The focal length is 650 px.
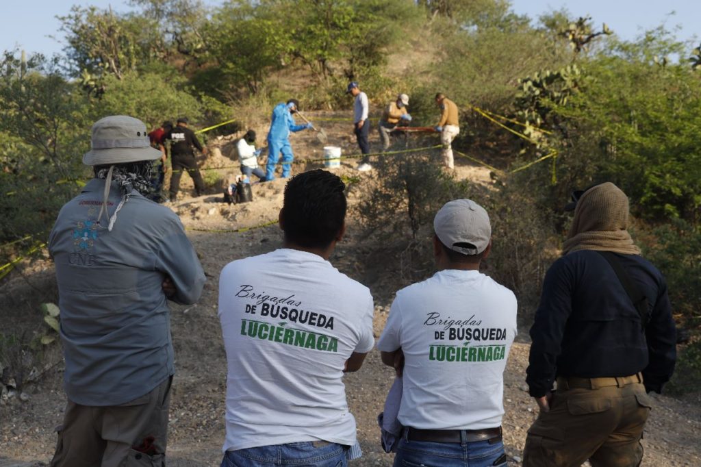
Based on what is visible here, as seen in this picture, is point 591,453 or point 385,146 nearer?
point 591,453

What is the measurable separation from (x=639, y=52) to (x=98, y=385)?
11579 millimetres

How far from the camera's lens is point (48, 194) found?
734cm

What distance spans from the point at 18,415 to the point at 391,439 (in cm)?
434

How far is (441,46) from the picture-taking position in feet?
67.2

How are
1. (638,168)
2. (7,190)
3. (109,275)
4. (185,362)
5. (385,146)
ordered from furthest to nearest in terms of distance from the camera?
(385,146), (638,168), (7,190), (185,362), (109,275)

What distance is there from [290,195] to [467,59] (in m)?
14.4

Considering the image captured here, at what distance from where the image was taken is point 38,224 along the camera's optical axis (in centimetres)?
718

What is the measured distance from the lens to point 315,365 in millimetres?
2010

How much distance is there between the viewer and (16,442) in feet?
16.5

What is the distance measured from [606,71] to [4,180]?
375 inches

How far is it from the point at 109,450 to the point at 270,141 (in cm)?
939

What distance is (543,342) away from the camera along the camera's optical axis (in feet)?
8.38

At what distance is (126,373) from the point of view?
249 cm

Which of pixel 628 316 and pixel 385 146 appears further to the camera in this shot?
pixel 385 146

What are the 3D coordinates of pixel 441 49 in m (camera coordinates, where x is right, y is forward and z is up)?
(2.89, 20.59, 5.85)

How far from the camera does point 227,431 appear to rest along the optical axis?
2068 mm

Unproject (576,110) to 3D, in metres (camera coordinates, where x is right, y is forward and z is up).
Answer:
(3.80, 10.88, 2.07)

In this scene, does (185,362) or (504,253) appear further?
(504,253)

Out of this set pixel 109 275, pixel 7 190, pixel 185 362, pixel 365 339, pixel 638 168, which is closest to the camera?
pixel 365 339

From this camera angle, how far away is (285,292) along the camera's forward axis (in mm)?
2016

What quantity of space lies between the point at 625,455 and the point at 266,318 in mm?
1696

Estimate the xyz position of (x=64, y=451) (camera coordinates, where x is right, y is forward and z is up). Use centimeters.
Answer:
(-113, 255, -86)
